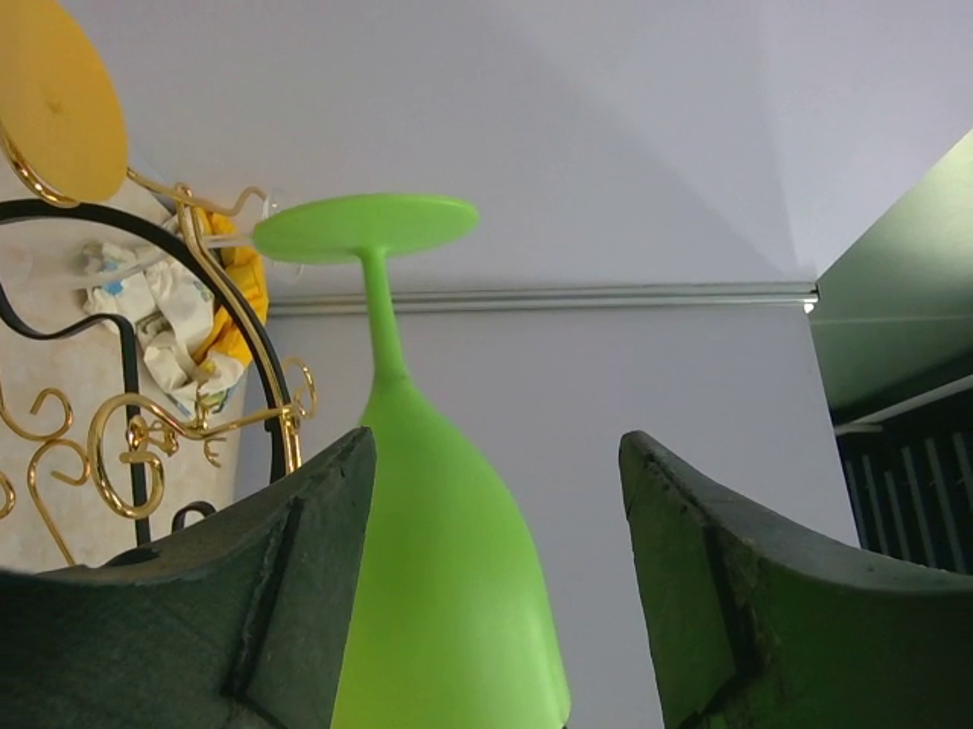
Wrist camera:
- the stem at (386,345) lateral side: left
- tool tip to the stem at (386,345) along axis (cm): 5.1
